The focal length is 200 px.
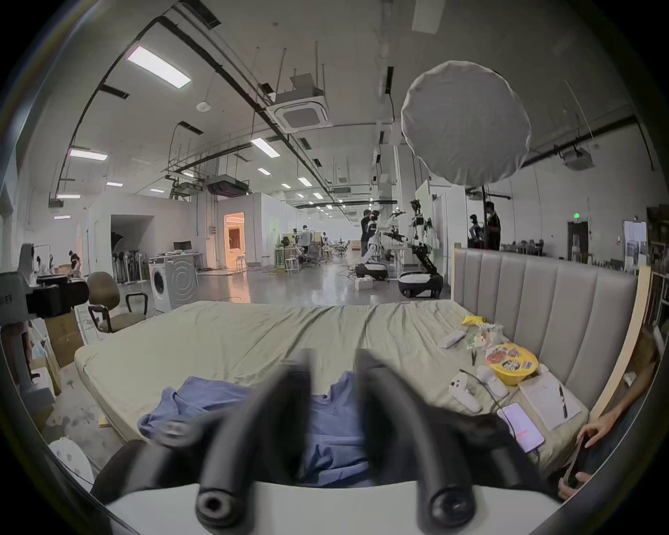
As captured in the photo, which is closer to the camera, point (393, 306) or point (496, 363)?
point (496, 363)

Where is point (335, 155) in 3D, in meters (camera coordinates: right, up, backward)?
(0.020, 4.776, -7.589)

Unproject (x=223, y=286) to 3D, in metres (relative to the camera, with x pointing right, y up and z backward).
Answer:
(-2.778, -0.467, -4.409)

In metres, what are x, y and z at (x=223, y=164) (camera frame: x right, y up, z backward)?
(-4.304, 4.013, -6.212)

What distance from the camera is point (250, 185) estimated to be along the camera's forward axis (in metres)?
7.296

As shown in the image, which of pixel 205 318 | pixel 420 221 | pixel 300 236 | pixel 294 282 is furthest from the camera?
pixel 300 236

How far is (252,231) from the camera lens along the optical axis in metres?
7.181

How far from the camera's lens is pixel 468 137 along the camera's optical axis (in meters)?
0.837

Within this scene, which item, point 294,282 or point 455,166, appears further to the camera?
point 294,282

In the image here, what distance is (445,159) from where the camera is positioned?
3.418ft

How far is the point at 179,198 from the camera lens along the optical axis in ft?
19.892

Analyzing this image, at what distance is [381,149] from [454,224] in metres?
5.271

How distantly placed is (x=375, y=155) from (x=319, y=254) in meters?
4.394

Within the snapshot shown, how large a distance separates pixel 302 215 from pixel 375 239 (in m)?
4.438

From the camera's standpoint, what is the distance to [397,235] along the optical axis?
9.487 ft

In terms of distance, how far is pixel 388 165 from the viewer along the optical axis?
6836mm

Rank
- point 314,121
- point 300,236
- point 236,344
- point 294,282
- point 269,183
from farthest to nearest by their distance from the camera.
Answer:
point 269,183 > point 300,236 > point 294,282 > point 314,121 > point 236,344

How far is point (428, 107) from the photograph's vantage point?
834 mm

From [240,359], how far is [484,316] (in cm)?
110.7

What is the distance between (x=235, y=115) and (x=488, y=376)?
23.964ft

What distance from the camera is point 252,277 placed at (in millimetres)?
5417

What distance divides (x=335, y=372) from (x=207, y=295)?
3.969 m

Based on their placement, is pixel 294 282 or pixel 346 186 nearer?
pixel 294 282
